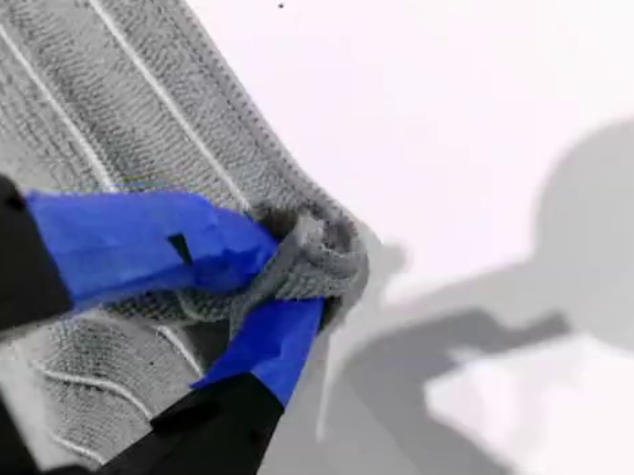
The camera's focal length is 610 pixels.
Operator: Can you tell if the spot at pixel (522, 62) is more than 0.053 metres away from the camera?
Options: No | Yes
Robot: Yes
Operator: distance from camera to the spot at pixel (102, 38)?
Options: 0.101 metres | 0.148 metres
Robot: 0.148 metres
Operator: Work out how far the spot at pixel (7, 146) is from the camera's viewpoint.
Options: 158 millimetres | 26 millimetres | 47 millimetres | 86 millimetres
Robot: 158 millimetres
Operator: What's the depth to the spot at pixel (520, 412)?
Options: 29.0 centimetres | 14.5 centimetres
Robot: 14.5 centimetres
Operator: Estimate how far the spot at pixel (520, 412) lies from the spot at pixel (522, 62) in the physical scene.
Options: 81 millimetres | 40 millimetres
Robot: 81 millimetres
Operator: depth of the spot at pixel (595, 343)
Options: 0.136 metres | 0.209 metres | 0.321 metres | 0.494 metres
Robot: 0.136 metres
